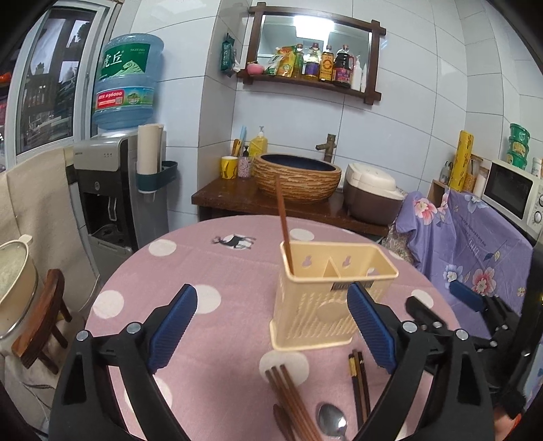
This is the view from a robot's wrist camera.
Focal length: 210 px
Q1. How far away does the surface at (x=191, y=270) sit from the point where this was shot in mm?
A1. 401 mm

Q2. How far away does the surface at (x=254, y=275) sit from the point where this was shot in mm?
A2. 416 mm

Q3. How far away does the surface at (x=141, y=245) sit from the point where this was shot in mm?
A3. 720 mm

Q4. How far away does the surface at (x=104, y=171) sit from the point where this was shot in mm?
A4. 520 mm

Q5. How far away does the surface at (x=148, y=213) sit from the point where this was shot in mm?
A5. 740 mm

